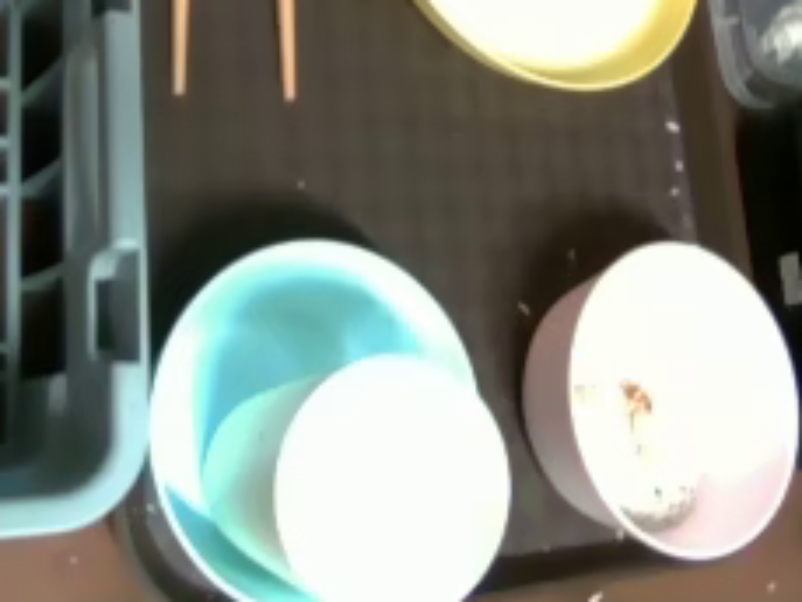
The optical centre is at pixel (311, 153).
What are the camera-frame x, y, z coordinates of the small white cup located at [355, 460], in millimeters? The axes are x right, y down, z forward. Answer: (12, 87, 322)
